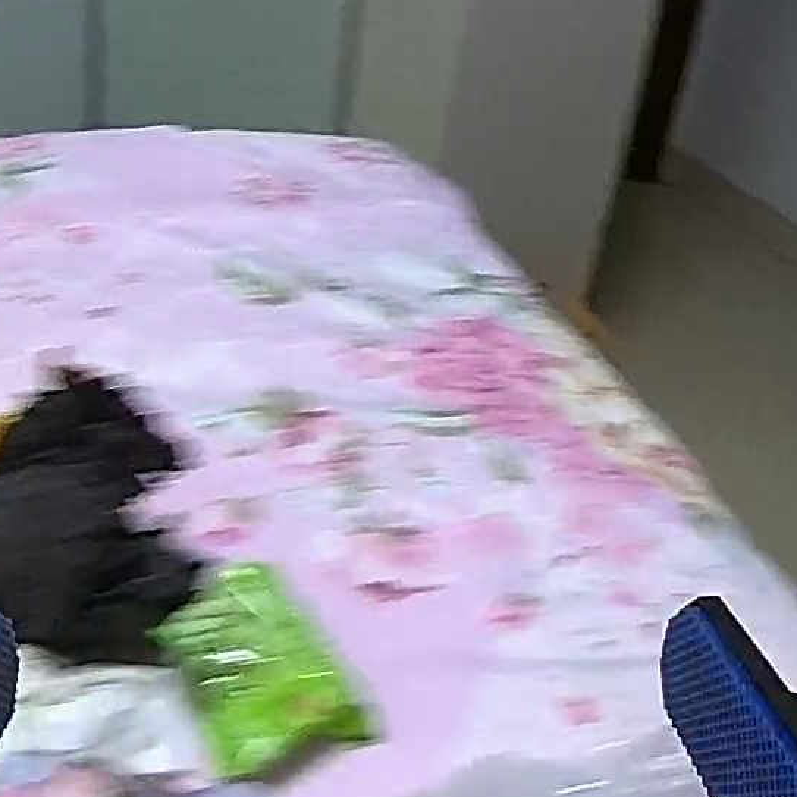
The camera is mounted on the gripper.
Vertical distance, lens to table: 211 millimeters
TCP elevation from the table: 107 millimeters
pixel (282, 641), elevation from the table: 21 millimeters
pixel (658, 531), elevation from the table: 0 millimeters
